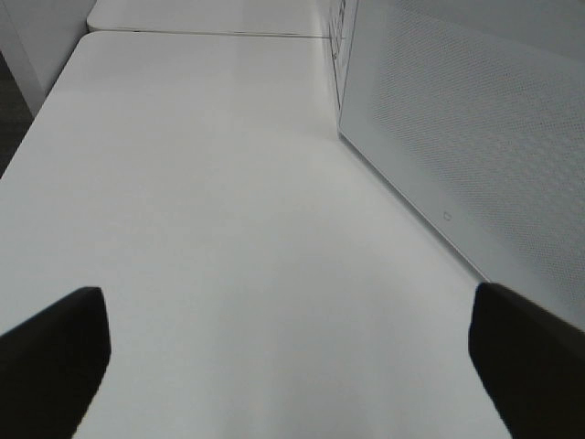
**What's the camera depth reading for the microwave door @ (x=475, y=120), in m? Digits only.**
0.344

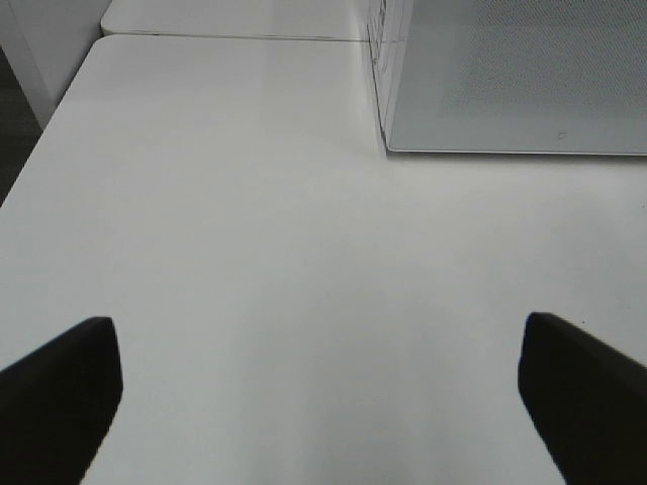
**What's the camera depth reading for the table @ (x=253, y=253), in m? Digits only.**
0.438

